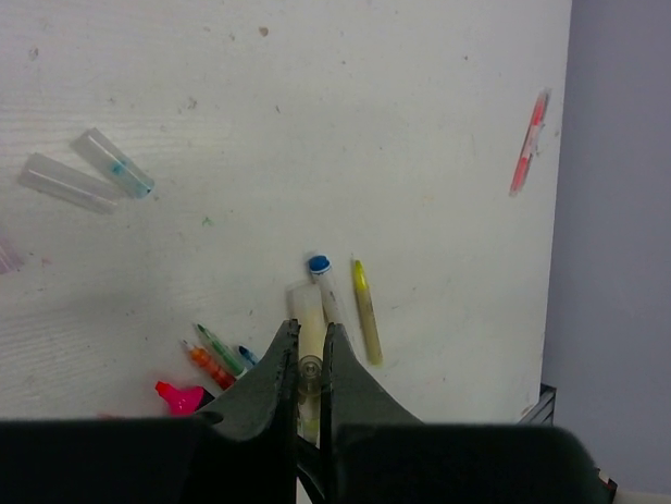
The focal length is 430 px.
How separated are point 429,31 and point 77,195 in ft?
1.06

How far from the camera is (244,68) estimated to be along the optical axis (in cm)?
26.2

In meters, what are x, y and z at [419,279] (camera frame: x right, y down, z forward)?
(0.083, 0.027, 0.420)

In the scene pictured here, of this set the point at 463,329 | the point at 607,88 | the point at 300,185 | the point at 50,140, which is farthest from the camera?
the point at 607,88

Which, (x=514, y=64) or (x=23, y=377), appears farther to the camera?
(x=514, y=64)

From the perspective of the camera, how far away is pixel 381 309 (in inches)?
15.17

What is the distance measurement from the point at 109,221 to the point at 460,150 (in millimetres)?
346

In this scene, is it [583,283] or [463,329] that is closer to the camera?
[463,329]

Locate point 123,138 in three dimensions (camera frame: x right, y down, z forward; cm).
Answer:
(-10.9, -5.8, 22.0)

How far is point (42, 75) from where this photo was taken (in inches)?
7.65

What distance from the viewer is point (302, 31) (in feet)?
0.94

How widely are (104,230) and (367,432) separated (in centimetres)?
22.5

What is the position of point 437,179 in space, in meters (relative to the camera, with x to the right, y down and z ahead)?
(0.102, -0.073, 0.421)

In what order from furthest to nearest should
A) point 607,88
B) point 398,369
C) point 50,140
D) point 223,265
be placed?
point 607,88
point 398,369
point 223,265
point 50,140

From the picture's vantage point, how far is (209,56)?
0.25 metres

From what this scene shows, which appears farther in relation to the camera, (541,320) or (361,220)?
(541,320)

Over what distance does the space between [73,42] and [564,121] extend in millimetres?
682

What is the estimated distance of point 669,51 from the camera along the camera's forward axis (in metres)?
0.56

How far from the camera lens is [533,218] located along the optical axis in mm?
597

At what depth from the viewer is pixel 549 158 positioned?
0.61 metres

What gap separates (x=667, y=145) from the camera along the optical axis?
0.58 m

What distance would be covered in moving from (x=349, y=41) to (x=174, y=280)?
21.5 centimetres

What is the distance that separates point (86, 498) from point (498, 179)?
0.54m
